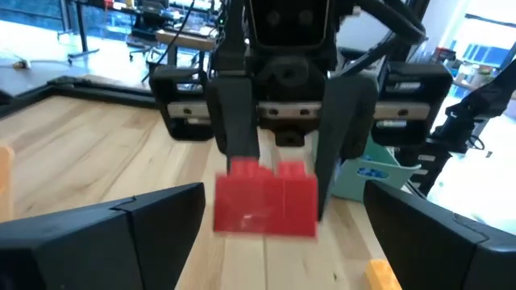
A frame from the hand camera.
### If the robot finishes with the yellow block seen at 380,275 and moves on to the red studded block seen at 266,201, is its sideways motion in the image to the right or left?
left

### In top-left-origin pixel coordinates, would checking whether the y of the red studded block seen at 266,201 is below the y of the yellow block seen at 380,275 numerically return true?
yes

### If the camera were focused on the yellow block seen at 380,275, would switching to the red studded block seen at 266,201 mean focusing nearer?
yes

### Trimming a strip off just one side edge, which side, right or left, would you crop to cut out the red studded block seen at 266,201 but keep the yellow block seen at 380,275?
left

